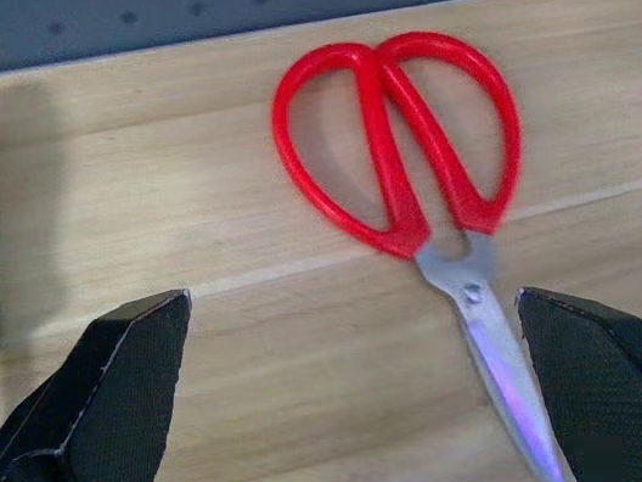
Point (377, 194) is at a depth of 17.9cm.
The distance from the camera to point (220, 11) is 19.9cm.
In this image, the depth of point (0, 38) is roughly 18.0cm.
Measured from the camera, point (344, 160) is 18.3cm away.
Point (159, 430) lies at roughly 8.0cm from the camera.
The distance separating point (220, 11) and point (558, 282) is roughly 17.0cm.
